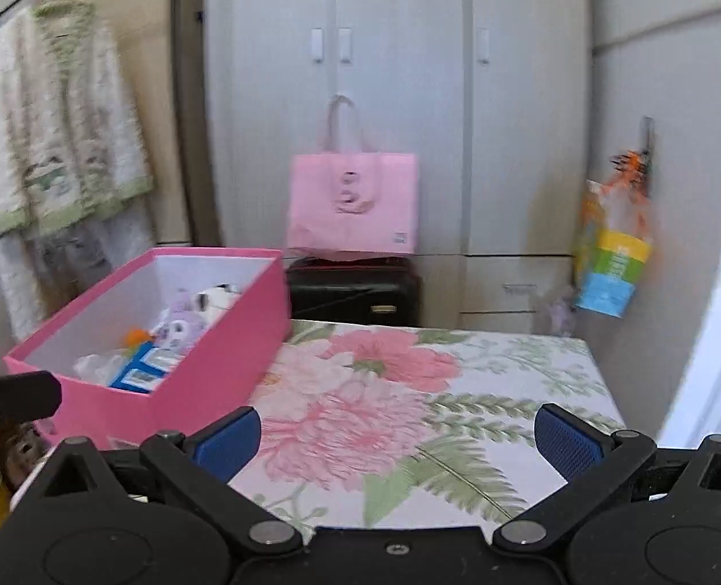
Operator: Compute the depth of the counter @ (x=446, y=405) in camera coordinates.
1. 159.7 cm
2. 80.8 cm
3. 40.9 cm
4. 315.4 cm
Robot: 3
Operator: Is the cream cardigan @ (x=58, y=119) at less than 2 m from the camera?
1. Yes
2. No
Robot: 1
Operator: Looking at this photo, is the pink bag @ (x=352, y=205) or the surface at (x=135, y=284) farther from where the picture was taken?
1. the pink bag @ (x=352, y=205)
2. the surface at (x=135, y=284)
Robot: 1
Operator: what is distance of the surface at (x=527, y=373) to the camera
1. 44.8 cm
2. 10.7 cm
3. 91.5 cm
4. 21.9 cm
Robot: 1
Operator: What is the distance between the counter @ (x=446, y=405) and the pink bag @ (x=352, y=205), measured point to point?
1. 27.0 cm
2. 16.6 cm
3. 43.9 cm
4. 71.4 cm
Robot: 4
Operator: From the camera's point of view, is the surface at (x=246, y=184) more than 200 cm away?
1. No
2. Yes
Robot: 1
